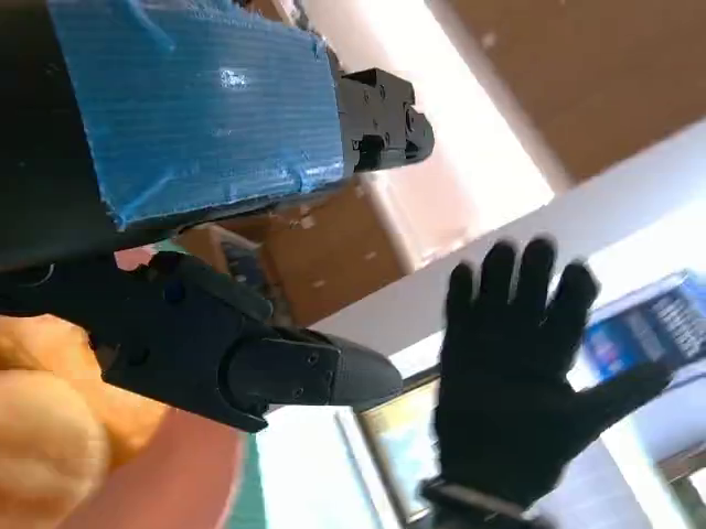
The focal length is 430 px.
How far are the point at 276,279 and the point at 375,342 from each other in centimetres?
100.5

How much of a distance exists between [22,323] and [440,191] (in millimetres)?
1754

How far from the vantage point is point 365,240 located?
1.753 meters

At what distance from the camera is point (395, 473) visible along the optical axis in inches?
40.38

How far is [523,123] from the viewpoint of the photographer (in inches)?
63.51

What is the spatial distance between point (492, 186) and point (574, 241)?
0.970 m

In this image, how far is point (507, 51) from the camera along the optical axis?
1.690 m

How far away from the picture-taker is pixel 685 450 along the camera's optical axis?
96.7 centimetres

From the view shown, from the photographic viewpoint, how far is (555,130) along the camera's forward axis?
61.38 inches

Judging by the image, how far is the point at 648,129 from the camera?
1.438 m

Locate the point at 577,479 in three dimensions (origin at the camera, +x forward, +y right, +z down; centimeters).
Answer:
(104.2, 54.9, 51.8)

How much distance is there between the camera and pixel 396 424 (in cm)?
103.6

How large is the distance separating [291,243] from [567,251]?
1.227 m

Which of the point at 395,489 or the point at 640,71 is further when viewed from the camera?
the point at 640,71

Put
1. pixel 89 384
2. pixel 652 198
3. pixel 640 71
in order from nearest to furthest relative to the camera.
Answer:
pixel 89 384 → pixel 652 198 → pixel 640 71

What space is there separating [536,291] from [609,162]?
1.435 meters

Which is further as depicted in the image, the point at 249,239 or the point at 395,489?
the point at 249,239

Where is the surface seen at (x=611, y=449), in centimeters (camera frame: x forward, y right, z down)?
(102.5, 62.2, 43.6)

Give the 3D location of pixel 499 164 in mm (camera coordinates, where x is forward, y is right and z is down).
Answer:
(1759, 601, -418)

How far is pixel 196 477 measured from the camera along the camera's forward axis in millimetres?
247

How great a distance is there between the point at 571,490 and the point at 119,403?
1.149 m

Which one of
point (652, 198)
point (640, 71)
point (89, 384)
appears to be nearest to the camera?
point (89, 384)

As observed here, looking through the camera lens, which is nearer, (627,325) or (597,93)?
(627,325)
